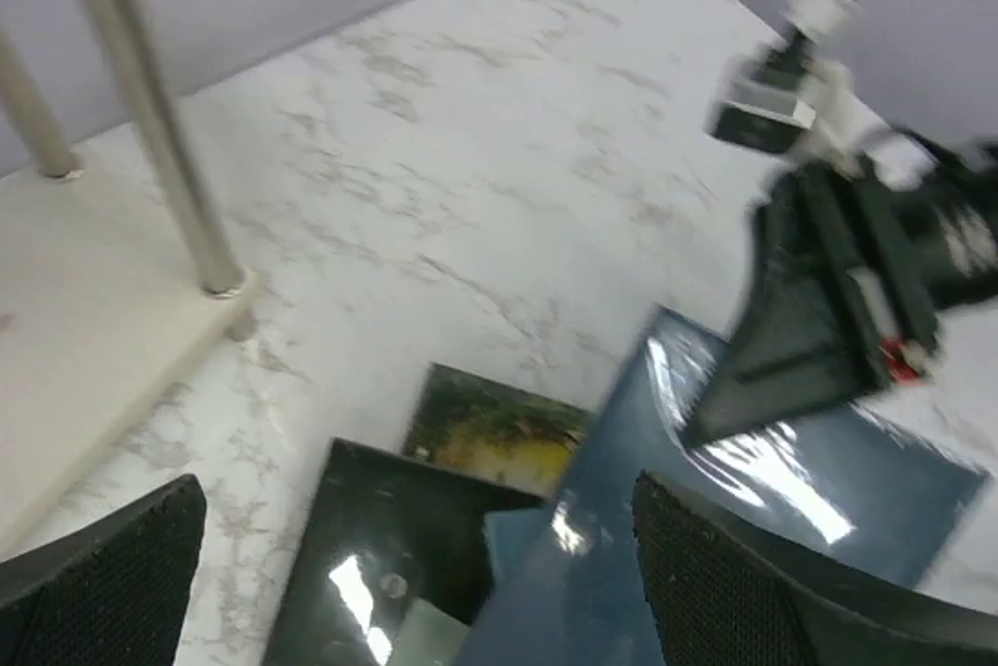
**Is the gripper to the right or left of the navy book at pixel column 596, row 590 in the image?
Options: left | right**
left

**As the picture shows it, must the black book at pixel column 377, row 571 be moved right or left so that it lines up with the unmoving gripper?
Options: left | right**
right

